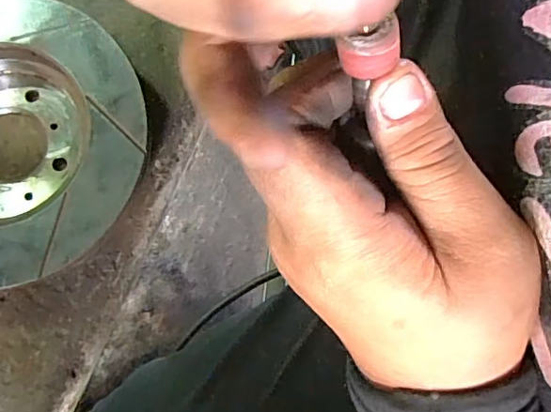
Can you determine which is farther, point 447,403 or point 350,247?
point 447,403

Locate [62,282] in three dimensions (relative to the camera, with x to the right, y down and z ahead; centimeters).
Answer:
(-18.5, 6.7, 45.5)

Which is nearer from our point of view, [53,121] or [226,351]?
[226,351]

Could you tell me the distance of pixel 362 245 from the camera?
5.26 inches

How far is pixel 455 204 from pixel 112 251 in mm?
384

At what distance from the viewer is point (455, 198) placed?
0.455 feet

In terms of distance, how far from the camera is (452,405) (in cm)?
16.1

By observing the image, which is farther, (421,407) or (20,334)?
(20,334)

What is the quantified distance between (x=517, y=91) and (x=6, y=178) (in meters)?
0.433

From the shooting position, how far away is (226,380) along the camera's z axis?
0.838 ft

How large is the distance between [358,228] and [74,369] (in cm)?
40.9

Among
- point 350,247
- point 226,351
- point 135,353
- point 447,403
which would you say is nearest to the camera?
point 350,247

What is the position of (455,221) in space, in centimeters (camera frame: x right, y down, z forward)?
(4.5, 0.4, 13.9)

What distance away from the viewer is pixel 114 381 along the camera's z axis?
26.22 inches

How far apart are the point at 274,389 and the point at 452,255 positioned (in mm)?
141

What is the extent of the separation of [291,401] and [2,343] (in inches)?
12.35

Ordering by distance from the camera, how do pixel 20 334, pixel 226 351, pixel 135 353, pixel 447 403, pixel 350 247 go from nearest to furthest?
pixel 350 247 < pixel 447 403 < pixel 226 351 < pixel 20 334 < pixel 135 353

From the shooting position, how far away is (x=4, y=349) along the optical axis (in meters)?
0.444

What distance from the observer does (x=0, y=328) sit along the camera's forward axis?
446 mm

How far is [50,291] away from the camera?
0.453 m

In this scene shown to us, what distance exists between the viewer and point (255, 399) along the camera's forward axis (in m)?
0.247

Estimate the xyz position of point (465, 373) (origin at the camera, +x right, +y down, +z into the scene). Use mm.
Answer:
(54, 48, 158)

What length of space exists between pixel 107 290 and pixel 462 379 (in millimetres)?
375
